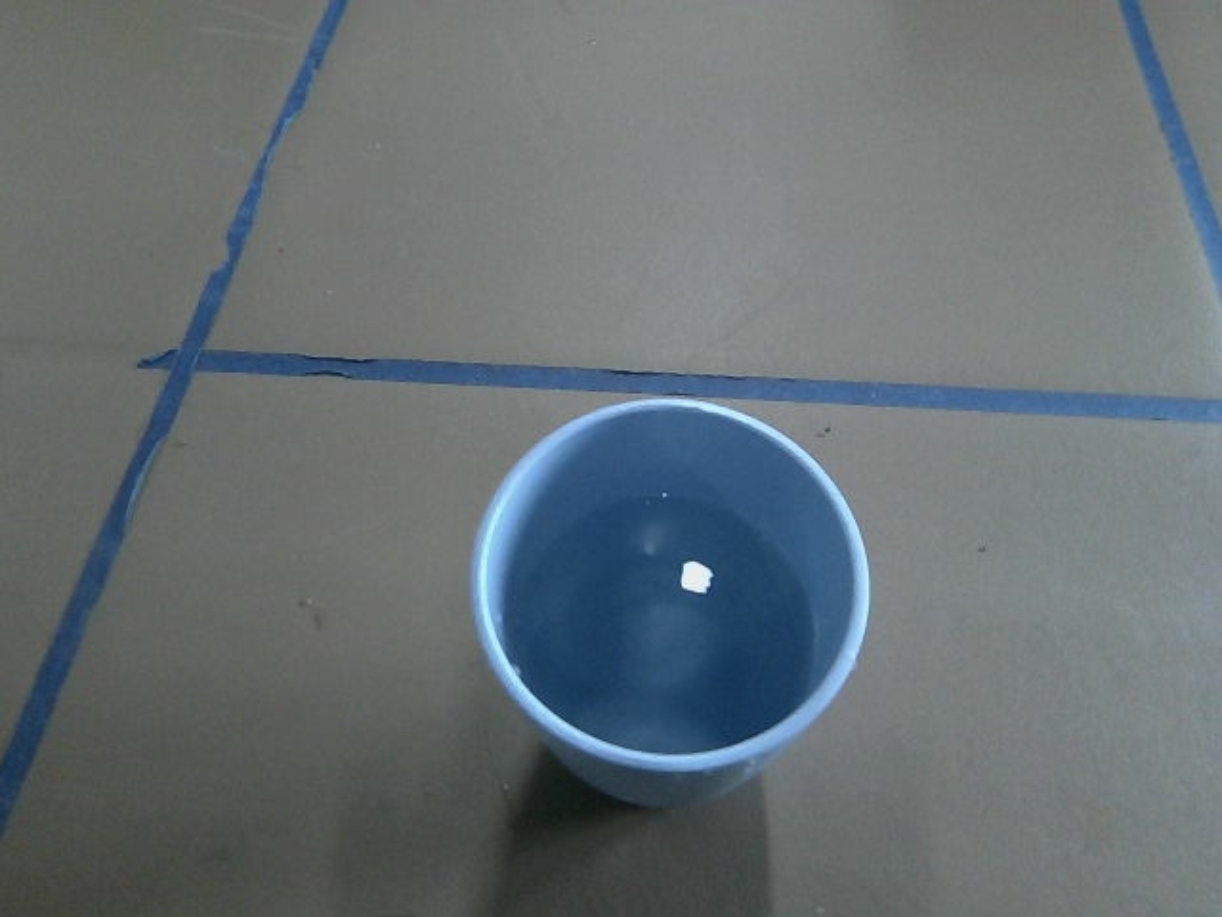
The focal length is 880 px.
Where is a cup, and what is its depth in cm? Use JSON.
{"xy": [715, 524], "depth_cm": 22.3}
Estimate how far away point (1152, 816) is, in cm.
24.5
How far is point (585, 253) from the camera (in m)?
0.361
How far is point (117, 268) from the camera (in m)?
0.364
